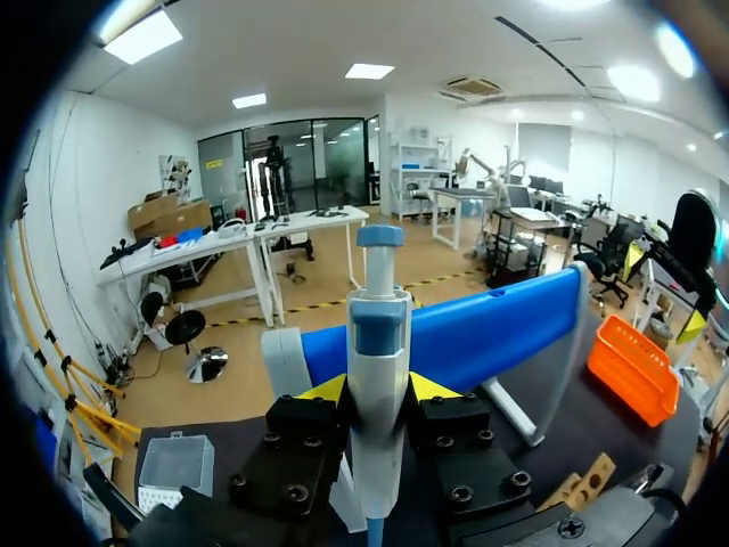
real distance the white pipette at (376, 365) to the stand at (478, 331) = 4in
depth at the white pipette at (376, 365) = 3in
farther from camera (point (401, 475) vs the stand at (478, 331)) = point (401, 475)
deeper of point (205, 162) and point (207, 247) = point (205, 162)
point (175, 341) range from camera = 42in
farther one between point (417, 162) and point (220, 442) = point (417, 162)
